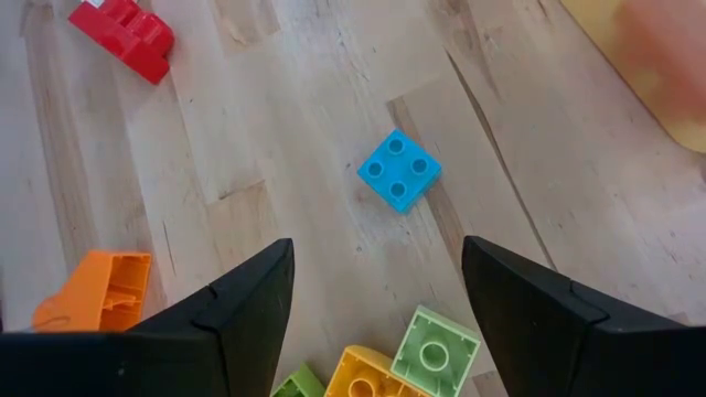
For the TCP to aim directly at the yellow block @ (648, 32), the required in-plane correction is 14 cm right and 7 cm up.
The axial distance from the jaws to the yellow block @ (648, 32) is 10 cm.
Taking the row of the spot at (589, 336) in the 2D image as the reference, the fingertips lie above it.
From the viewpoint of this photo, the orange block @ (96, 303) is 21 cm away.
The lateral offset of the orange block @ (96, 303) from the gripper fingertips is 16 cm left.
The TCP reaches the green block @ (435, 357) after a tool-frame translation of 3 cm right, 7 cm down and 4 cm forward.
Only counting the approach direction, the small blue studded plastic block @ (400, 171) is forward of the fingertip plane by 8 cm.
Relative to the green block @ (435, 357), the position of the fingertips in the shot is higher.
